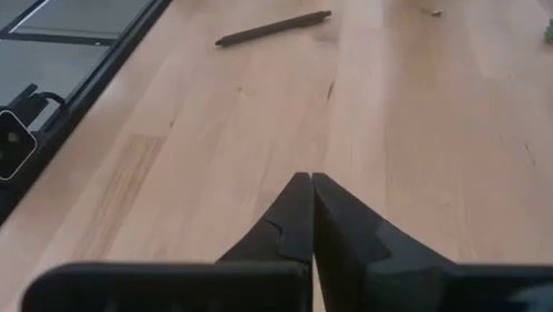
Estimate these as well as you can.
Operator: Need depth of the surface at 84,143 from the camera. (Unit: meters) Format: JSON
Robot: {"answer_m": 0.317}
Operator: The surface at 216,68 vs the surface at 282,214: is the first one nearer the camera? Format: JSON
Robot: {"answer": false}
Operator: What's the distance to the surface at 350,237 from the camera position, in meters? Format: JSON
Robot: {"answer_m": 0.071}
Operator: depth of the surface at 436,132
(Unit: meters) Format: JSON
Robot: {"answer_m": 0.308}
